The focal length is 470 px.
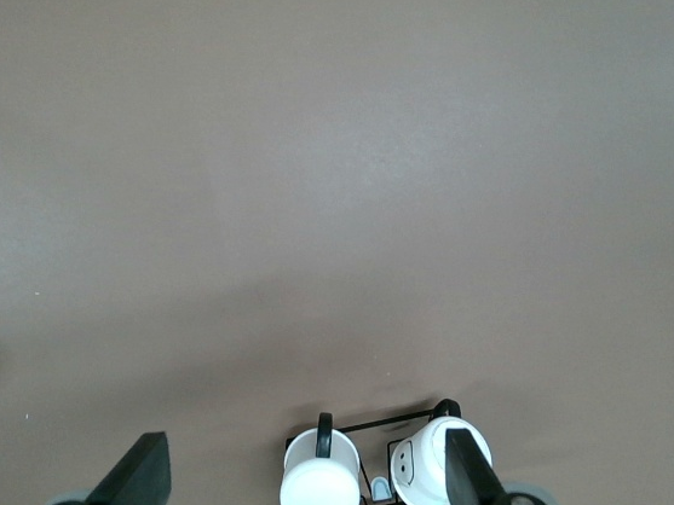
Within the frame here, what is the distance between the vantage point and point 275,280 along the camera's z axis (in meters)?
0.624

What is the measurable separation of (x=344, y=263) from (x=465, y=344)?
20.2cm

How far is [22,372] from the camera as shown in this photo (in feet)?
2.052

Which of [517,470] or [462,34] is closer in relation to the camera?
[462,34]

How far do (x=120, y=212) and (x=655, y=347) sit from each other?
2.480 feet

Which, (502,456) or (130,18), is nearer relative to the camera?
(130,18)

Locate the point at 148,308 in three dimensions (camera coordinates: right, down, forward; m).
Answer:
(-0.252, 0.075, 0.623)

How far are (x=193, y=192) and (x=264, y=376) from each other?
26.4 cm

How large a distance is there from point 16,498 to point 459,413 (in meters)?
0.623

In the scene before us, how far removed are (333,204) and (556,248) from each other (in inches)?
12.10

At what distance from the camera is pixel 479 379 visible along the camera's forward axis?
25.49 inches

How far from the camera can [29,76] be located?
23.10 inches

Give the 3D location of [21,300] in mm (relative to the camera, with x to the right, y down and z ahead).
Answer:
(-419, 64, 615)

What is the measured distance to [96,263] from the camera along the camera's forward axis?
0.614 meters

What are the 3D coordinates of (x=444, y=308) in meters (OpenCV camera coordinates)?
(0.146, 0.077, 0.635)

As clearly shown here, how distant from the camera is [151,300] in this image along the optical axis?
622 millimetres

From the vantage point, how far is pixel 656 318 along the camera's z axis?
2.118 feet

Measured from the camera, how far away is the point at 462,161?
0.616m

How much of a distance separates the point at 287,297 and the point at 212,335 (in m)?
0.114

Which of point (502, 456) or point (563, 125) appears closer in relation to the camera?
point (563, 125)

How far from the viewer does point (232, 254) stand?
61.9cm
